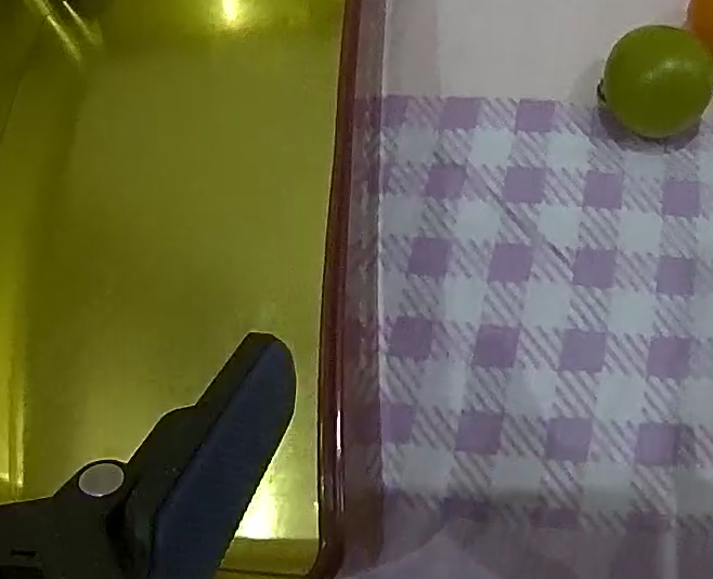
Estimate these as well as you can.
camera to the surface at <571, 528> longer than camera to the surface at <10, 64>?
no
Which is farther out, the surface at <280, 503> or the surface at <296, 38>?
the surface at <296, 38>
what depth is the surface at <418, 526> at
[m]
approx. 0.182 metres
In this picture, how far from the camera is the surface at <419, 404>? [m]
approx. 0.194 metres
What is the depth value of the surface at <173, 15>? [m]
approx. 0.263 metres
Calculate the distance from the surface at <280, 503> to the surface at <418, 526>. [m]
approx. 0.041 metres
